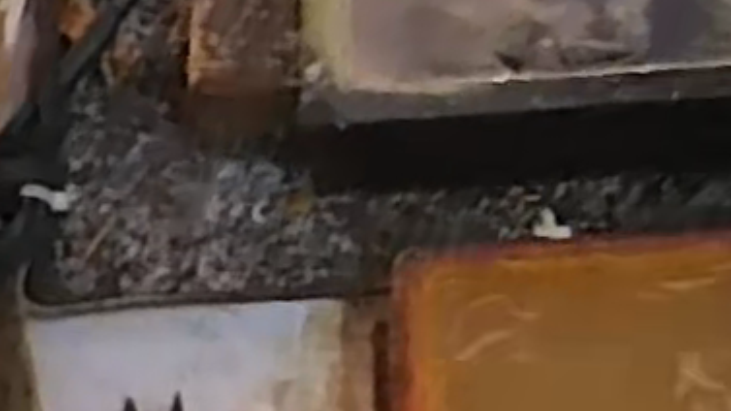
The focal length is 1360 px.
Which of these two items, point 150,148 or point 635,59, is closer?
point 635,59

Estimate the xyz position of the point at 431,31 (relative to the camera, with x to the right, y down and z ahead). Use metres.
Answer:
(0.032, -0.085, 0.662)

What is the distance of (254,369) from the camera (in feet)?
2.225

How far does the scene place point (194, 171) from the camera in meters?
0.731

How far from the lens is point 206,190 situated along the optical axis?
725 millimetres

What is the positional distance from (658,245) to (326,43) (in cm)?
18.4

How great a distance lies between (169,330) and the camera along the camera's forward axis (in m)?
0.692

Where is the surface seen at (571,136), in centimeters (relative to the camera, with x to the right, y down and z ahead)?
(10.4, -3.5, 68.4)

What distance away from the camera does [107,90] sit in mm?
754

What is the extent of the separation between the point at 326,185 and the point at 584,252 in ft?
0.494

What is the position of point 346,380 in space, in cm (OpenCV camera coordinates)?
(-0.9, 8.4, 66.8)

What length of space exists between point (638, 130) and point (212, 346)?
0.238 meters

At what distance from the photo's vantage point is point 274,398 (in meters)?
0.669

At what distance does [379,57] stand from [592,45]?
4.08 inches

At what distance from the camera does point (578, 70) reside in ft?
2.093

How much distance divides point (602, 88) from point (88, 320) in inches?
10.91

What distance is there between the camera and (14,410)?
26.14 inches

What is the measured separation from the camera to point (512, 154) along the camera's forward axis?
69.3 cm

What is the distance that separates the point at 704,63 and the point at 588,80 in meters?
0.057
